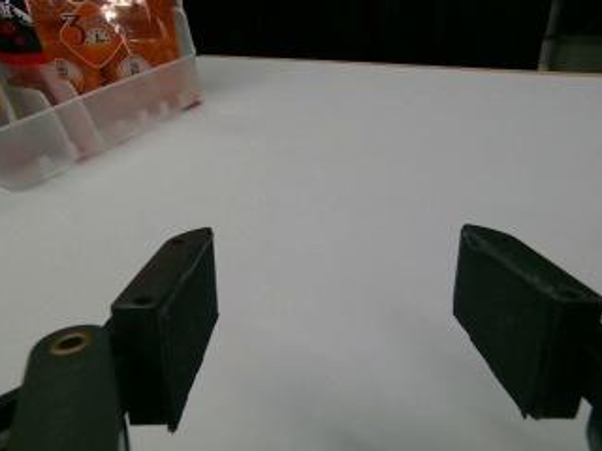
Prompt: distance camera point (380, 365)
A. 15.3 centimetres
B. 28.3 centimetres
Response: A

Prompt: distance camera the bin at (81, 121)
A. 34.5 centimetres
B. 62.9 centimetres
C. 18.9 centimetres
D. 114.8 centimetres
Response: A

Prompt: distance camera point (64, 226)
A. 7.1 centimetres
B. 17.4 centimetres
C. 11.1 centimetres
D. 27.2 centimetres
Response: D

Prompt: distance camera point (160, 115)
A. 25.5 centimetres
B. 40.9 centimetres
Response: B

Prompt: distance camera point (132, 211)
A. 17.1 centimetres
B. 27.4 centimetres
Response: B

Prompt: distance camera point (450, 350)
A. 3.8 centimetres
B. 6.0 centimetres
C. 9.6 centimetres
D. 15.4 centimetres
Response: D

